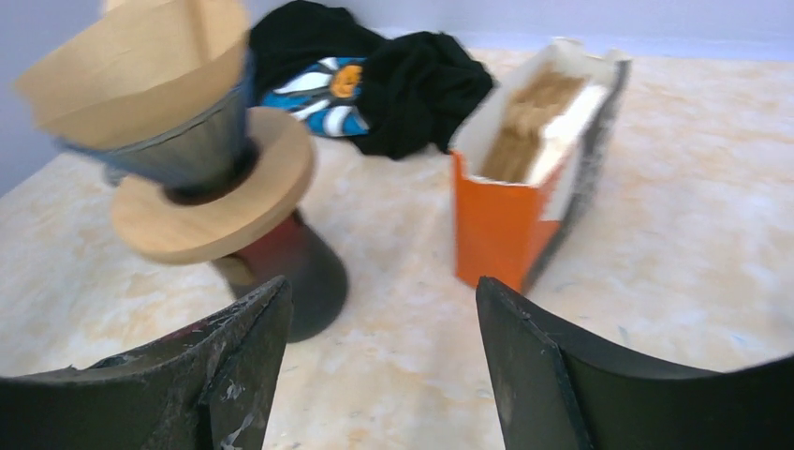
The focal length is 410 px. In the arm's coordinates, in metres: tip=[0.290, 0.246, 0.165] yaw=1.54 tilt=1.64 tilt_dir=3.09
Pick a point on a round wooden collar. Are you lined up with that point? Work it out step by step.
Round wooden collar: at (177, 233)
Spot straight below the gripper: (434, 423)
Error right in the picture ~ -0.109 m
Error up in the picture ~ 0.050 m
Picture right, in the arm's axes = (cos(yaw), sin(yaw)) = (cos(1.54), sin(1.54)) = (0.031, 1.000)
Picture up, in the arm's axes = (-sin(yaw), cos(yaw)) = (-1.000, 0.031)
Move = error right * picture right + error up * picture up = -0.109 * (0.031, 1.000) + 0.050 * (-1.000, 0.031) = (-0.053, -0.107) m
Target = tip + move = (0.290, 0.246) + (-0.053, -0.107) = (0.237, 0.139) m
Distance to move = sqrt((-0.053)**2 + (-0.107)**2) = 0.119 m
Lined up (within 0.02 m)? 0.119 >= 0.02, so no
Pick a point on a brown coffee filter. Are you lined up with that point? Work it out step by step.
Brown coffee filter: at (139, 74)
Spot straight below the gripper: (434, 423)
Error right in the picture ~ -0.120 m
Error up in the picture ~ 0.110 m
Picture right, in the arm's axes = (cos(yaw), sin(yaw)) = (cos(1.54), sin(1.54)) = (0.031, 1.000)
Picture up, in the arm's axes = (-sin(yaw), cos(yaw)) = (-1.000, 0.031)
Move = error right * picture right + error up * picture up = -0.120 * (0.031, 1.000) + 0.110 * (-1.000, 0.031) = (-0.114, -0.117) m
Target = tip + move = (0.290, 0.246) + (-0.114, -0.117) = (0.176, 0.129) m
Distance to move = sqrt((-0.114)**2 + (-0.117)**2) = 0.163 m
Lined up (within 0.02 m)? 0.163 >= 0.02, so no
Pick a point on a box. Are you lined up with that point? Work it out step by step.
Box: at (517, 217)
Spot straight below the gripper: (434, 423)
Error right in the picture ~ 0.062 m
Error up in the picture ~ 0.066 m
Picture right, in the arm's axes = (cos(yaw), sin(yaw)) = (cos(1.54), sin(1.54)) = (0.031, 1.000)
Picture up, in the arm's axes = (-sin(yaw), cos(yaw)) = (-1.000, 0.031)
Move = error right * picture right + error up * picture up = 0.062 * (0.031, 1.000) + 0.066 * (-1.000, 0.031) = (-0.064, 0.064) m
Target = tip + move = (0.290, 0.246) + (-0.064, 0.064) = (0.226, 0.310) m
Distance to move = sqrt((-0.064)**2 + 0.064**2) = 0.091 m
Lined up (within 0.02 m)? 0.091 >= 0.02, so no
